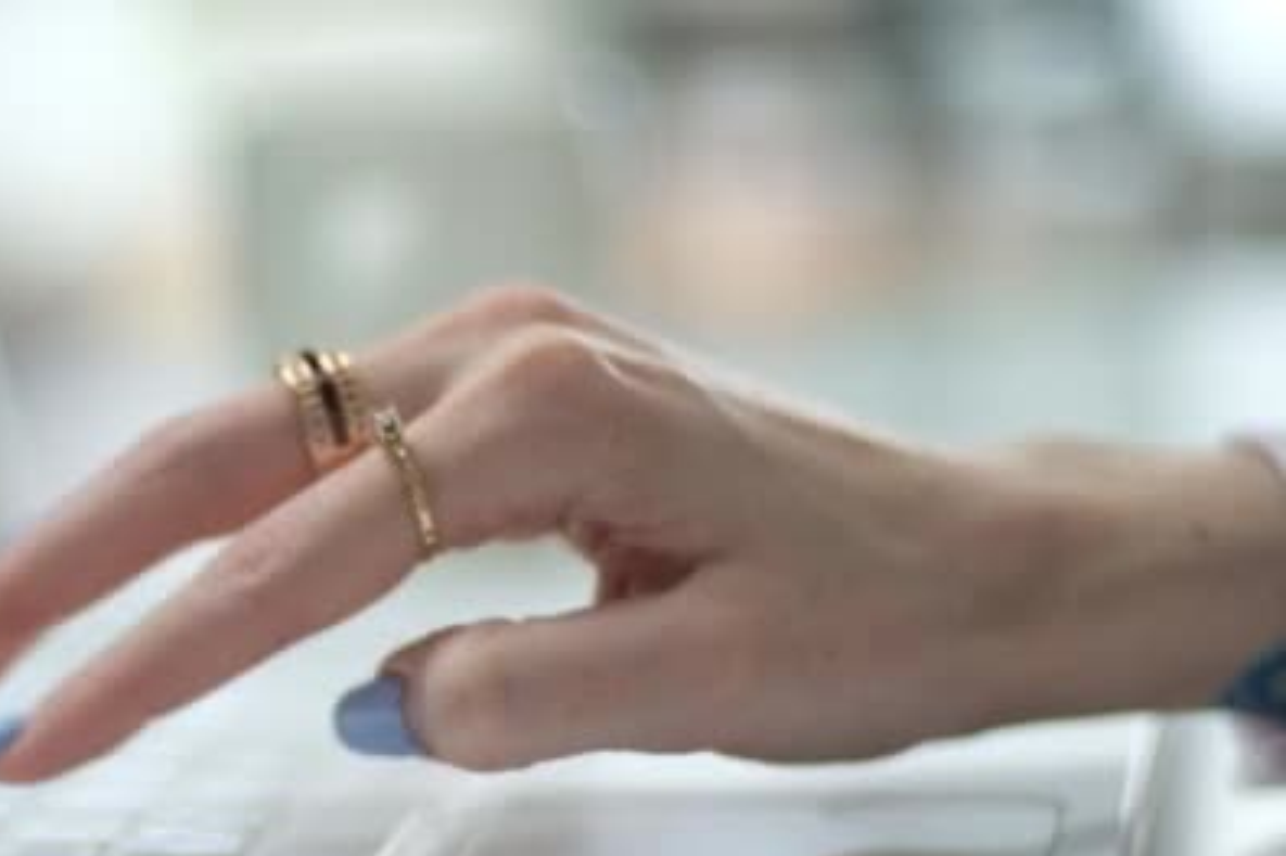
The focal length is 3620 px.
Q1. What depth would a depth sensor at the camera report for the gold ring at (408, 476)? Roughly is fine. Write numbers in words.
A1. Forty-five centimetres.

Q2. distance from the spot at (346, 799) to the gold ring at (408, 476)? Roughly is fine. Write numbers in words.
A2. Five centimetres.

Q3. What depth would a depth sensor at the camera report for the spot at (1076, 834)? Roughly is fine. Write numbers in words.
A3. Forty-five centimetres.

Q4. Could you estimate how far the spot at (942, 545) is from the camera? Roughly is fine. Write numbers in words.
A4. Forty-six centimetres.

Q5. Along the viewing direction, how far away is the spot at (346, 799)? Roughly is fine. Write numbers in words.
A5. Forty-eight centimetres.

Q6. I want to know how far the spot at (1076, 597) is from the camera. Roughly is fine. Write numbers in words.
A6. Forty-seven centimetres.

Q7. How far is the spot at (1076, 834) from the spot at (942, 545)? Roughly is fine. Write numbers in words.
A7. Four centimetres.

